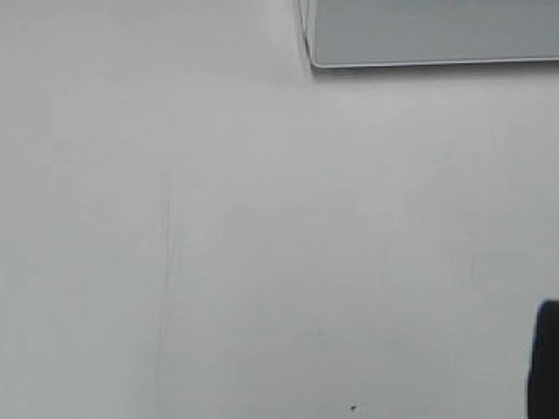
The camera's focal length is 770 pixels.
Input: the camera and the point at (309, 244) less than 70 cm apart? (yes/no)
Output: Yes.
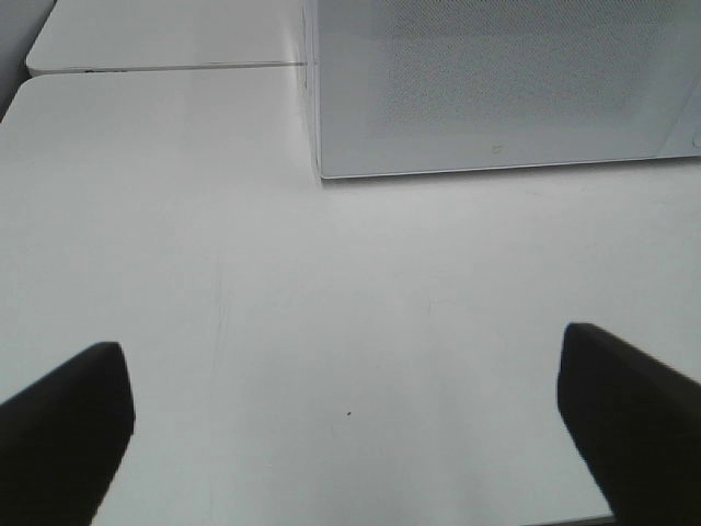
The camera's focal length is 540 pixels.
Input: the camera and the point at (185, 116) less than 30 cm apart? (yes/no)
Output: No.
